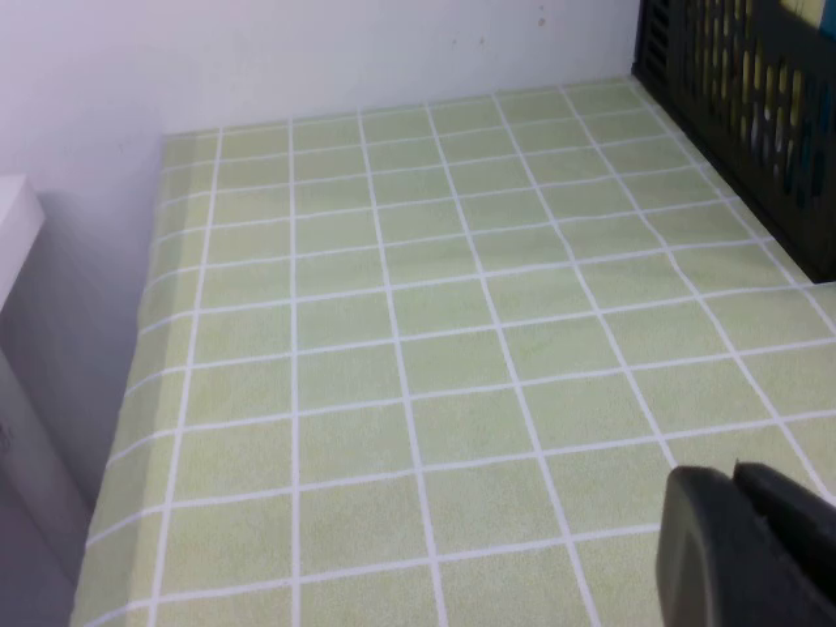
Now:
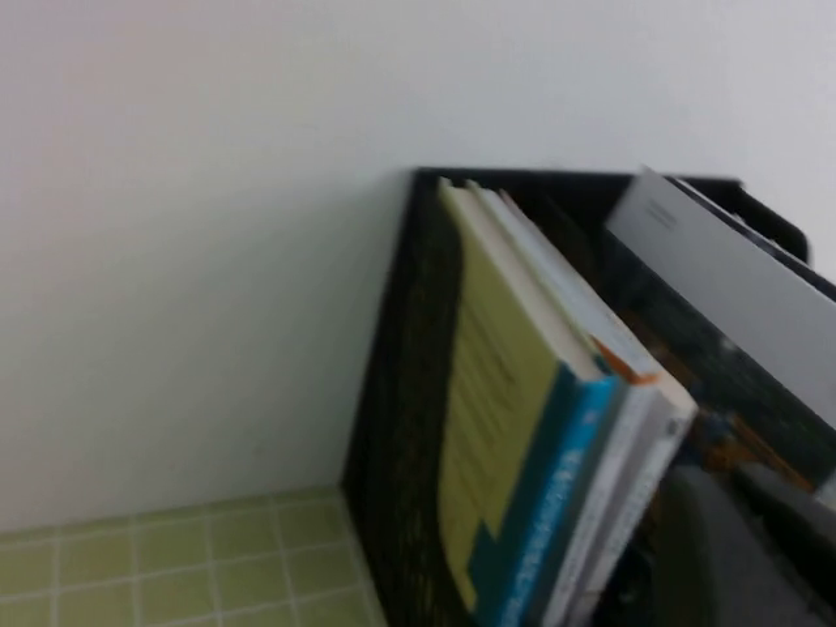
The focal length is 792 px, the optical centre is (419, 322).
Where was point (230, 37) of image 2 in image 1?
out of view
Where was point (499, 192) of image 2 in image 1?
out of view
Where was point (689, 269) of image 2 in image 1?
out of view
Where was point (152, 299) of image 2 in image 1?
out of view
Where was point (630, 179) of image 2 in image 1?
out of view
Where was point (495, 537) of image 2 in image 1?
out of view
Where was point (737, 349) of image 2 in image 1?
out of view
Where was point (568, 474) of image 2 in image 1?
out of view
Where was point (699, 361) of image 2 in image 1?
out of view
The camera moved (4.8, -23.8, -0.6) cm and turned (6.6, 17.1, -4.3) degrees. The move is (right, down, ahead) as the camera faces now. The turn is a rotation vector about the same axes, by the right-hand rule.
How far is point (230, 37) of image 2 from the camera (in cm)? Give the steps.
Match in image 1: out of view, so can't triangulate
Depth ≈ 38.4 cm
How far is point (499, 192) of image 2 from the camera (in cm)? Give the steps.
Match in image 1: out of view, so can't triangulate
Depth ≈ 47.4 cm
